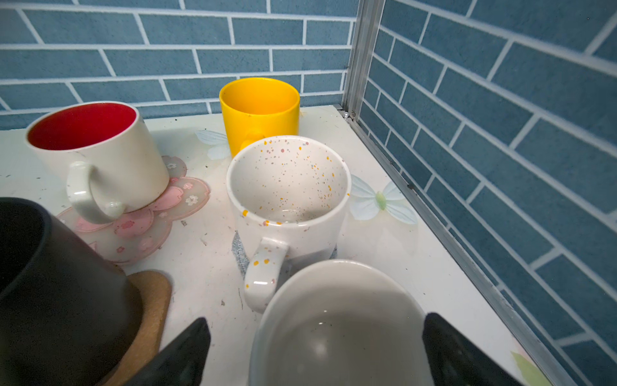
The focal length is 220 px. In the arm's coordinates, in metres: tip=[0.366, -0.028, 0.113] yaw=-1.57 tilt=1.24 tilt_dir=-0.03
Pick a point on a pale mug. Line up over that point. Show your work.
Pale mug: at (337, 361)
Where the gripper would land: (303, 367)
Gap right in the picture ~ 0.026 m
Gap up in the picture ~ 0.004 m
Picture right, in the arm's axes = (cos(yaw), sin(yaw)) = (cos(-1.57), sin(-1.57)) = (0.001, -1.000)
Picture up, in the arm's axes = (-sin(yaw), cos(yaw)) = (1.000, 0.001)
Move = gap right * picture right + gap up * picture up = 0.026 * (0.001, -1.000) + 0.004 * (1.000, 0.001) = (0.004, -0.026) m
Target = tip + move = (0.366, -0.028) + (0.004, -0.026) = (0.370, -0.054) m
Distance to move = sqrt(0.004**2 + (-0.026)**2) = 0.026 m
Lined up to begin with (within 0.02 m)? 0.026 >= 0.02, so no
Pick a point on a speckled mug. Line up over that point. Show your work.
Speckled mug: at (289, 188)
Where the gripper would land: (303, 367)
Gap right in the picture ~ -0.021 m
Gap up in the picture ~ 0.134 m
Picture right, in the arm's axes = (cos(yaw), sin(yaw)) = (cos(-1.57), sin(-1.57)) = (0.001, -1.000)
Picture up, in the arm's axes = (-sin(yaw), cos(yaw)) = (1.000, 0.001)
Move = gap right * picture right + gap up * picture up = -0.021 * (0.001, -1.000) + 0.134 * (1.000, 0.001) = (0.134, 0.021) m
Target = tip + move = (0.366, -0.028) + (0.134, 0.021) = (0.500, -0.007) m
Distance to move = sqrt(0.134**2 + 0.021**2) = 0.136 m
Lined up to begin with (within 0.02 m)? 0.136 >= 0.02, so no
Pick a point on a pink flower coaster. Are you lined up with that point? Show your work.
Pink flower coaster: at (147, 221)
Where the gripper would land: (303, 367)
Gap right in the picture ~ -0.175 m
Gap up in the picture ~ 0.119 m
Picture right, in the arm's axes = (cos(yaw), sin(yaw)) = (cos(-1.57), sin(-1.57)) = (0.001, -1.000)
Picture up, in the arm's axes = (-sin(yaw), cos(yaw)) = (1.000, 0.001)
Move = gap right * picture right + gap up * picture up = -0.175 * (0.001, -1.000) + 0.119 * (1.000, 0.001) = (0.119, 0.175) m
Target = tip + move = (0.366, -0.028) + (0.119, 0.175) = (0.485, 0.147) m
Distance to move = sqrt(0.119**2 + 0.175**2) = 0.212 m
Lined up (within 0.02 m)? 0.212 >= 0.02, so no
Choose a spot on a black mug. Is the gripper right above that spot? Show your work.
Black mug: at (60, 294)
Where the gripper would land: (303, 367)
Gap right in the picture ~ -0.127 m
Gap up in the picture ~ 0.013 m
Picture right, in the arm's axes = (cos(yaw), sin(yaw)) = (cos(-1.57), sin(-1.57)) = (0.001, -1.000)
Picture up, in the arm's axes = (-sin(yaw), cos(yaw)) = (1.000, 0.001)
Move = gap right * picture right + gap up * picture up = -0.127 * (0.001, -1.000) + 0.013 * (1.000, 0.001) = (0.013, 0.127) m
Target = tip + move = (0.366, -0.028) + (0.013, 0.127) = (0.379, 0.099) m
Distance to move = sqrt(0.013**2 + 0.127**2) = 0.128 m
Lined up (within 0.02 m)? 0.128 >= 0.02, so no
